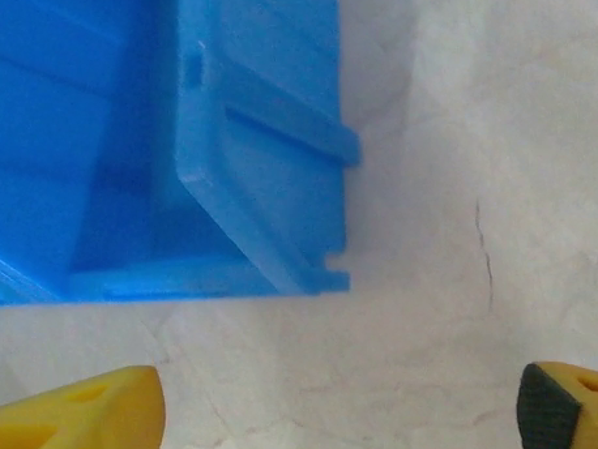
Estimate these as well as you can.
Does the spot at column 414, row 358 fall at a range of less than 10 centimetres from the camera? nope
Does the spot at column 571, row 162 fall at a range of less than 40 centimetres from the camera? yep
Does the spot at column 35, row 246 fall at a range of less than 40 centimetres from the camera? yep
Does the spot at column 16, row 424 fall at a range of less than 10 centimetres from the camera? yep
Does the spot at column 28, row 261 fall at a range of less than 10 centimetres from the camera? nope
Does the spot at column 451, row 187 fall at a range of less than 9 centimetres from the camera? nope
